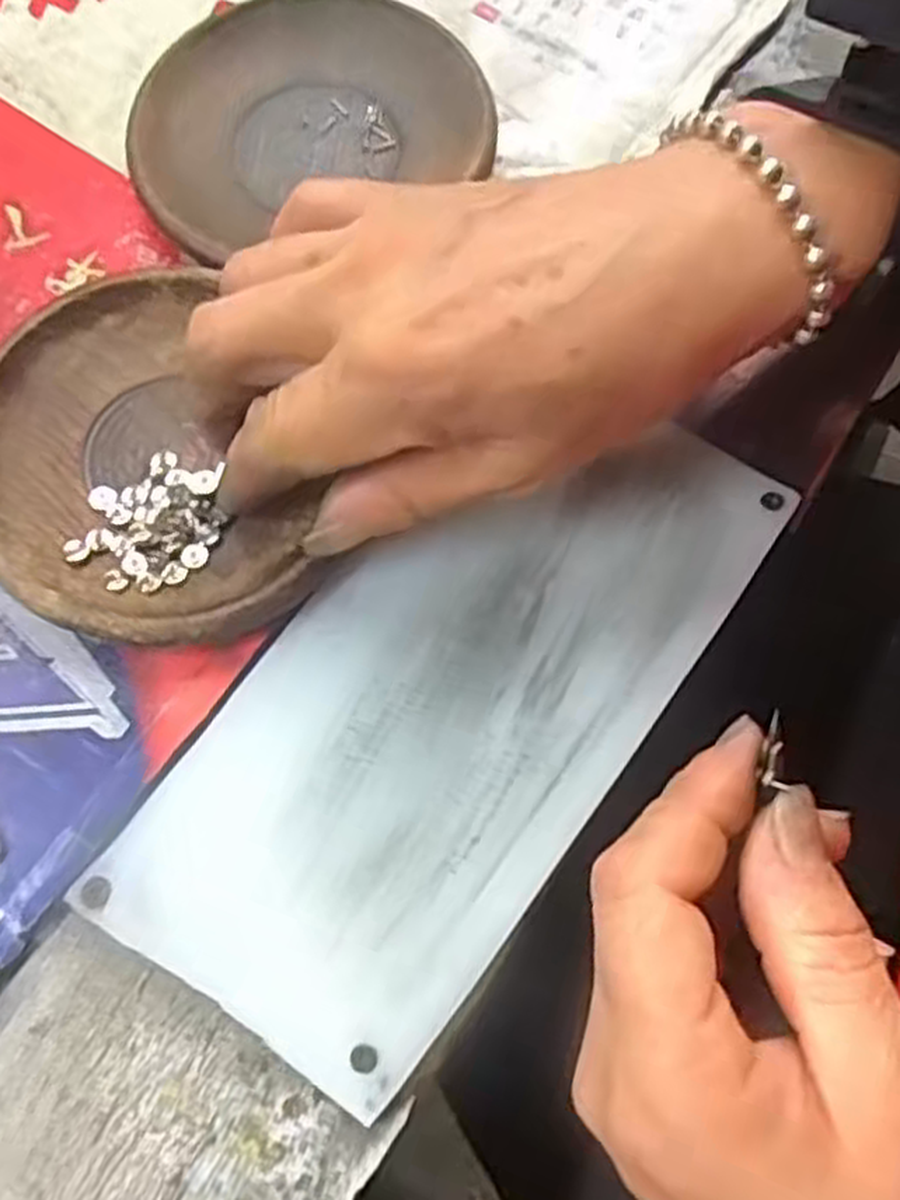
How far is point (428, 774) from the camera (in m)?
0.248
